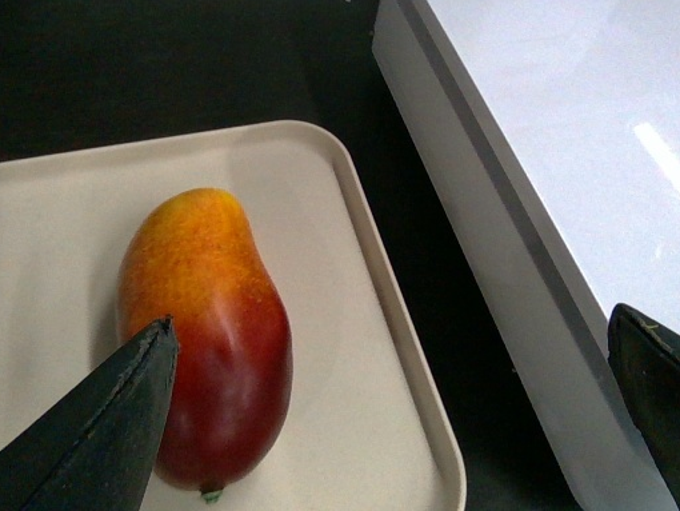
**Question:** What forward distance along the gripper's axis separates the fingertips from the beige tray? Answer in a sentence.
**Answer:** Counting only the direction the gripper points, the beige tray is ahead of the jaw tips by 5.2 inches.

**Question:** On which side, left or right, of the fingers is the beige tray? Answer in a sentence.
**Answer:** To reach the beige tray, the hand has to go left.

